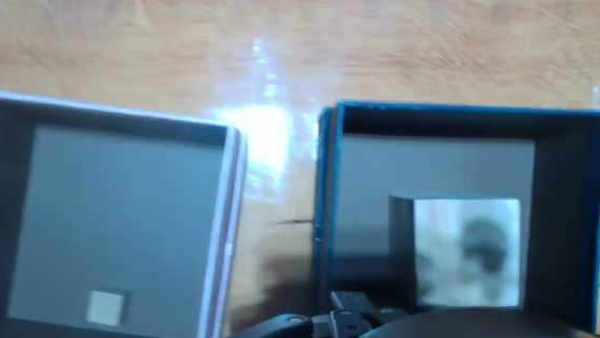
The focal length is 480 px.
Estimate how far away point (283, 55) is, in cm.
33.8
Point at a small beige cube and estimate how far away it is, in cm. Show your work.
Location: (107, 308)
Endpoints: (88, 305), (122, 311)
Span in the image = sqrt((122 - 88)**2 + (311 - 305)**2) = 35 px
Real span ~ 2.2 cm
Distance from the camera = focal length * real span / span in the image = 480 * 2.2 / 35 = 30.2 cm
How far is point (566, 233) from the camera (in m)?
0.288
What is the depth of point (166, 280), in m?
0.330
